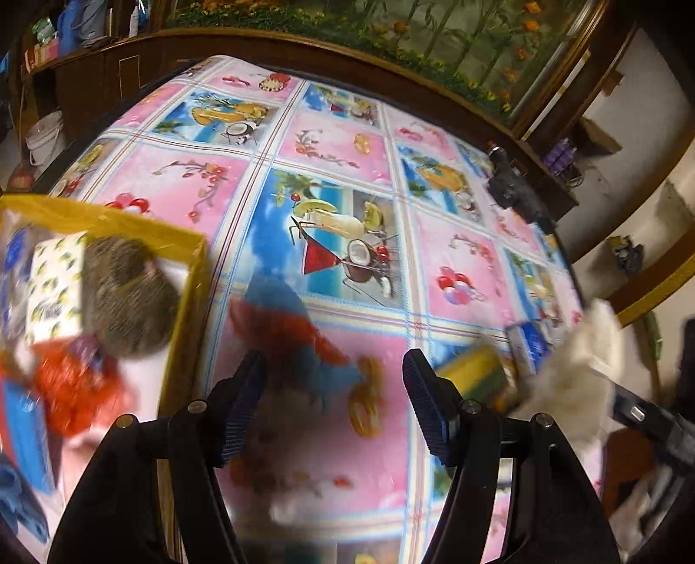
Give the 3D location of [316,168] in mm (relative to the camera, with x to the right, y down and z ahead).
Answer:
(-18, -117, 251)

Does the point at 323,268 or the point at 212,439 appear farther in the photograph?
the point at 323,268

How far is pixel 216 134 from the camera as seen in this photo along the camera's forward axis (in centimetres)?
23.5

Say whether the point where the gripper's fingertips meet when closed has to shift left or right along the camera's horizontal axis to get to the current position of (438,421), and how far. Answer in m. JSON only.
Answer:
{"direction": "right", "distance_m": 0.032}

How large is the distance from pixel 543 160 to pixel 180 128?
5.167ft

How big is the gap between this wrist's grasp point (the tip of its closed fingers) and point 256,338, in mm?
53

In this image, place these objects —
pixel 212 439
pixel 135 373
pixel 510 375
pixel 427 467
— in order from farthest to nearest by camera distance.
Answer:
pixel 510 375 → pixel 427 467 → pixel 135 373 → pixel 212 439

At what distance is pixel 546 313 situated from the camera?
276 mm

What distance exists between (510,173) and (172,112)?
1.823 feet

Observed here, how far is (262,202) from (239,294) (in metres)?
0.085

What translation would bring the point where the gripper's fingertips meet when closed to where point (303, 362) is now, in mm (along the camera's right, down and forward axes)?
(-18, 12, 27)

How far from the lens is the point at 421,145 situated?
37.0 centimetres

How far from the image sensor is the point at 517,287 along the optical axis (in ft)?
0.899

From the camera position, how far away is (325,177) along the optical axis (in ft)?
0.815

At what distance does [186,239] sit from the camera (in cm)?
13.1

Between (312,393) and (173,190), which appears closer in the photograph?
(312,393)

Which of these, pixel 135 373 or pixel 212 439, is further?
pixel 135 373

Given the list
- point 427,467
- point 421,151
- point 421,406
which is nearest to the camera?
point 421,406

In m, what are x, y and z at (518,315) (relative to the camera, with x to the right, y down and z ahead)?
(0.209, 0.034, 0.251)

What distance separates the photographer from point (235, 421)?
0.075m

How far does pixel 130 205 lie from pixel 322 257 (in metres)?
0.167

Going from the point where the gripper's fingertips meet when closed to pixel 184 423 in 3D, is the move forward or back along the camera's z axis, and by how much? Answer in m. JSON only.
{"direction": "back", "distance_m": 0.067}

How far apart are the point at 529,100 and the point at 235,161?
4.774 ft

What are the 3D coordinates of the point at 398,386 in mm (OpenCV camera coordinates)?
(43, 69, 169)

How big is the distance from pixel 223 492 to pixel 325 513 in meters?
0.060

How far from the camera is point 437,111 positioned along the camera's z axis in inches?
37.23

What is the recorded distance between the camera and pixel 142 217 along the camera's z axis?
0.120m
